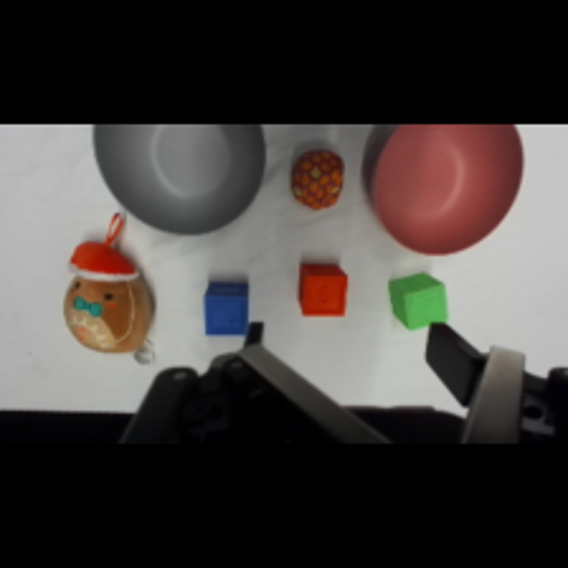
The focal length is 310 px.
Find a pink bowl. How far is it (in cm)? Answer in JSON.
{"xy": [437, 188], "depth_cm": 40.7}
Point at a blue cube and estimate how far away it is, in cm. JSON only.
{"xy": [226, 305], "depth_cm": 39.0}
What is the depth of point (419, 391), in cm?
52.0
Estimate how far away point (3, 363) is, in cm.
44.7
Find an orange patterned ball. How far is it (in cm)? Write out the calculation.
Position in the image: (318, 176)
Edge pixels: (318, 153), (318, 209)
Apparent size = 209 - 153 = 56 px
True size: about 6.2 cm
Depth = focal length * true size / apparent size = 310 * 6.2 / 56 = 34.3 cm
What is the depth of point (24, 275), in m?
0.408
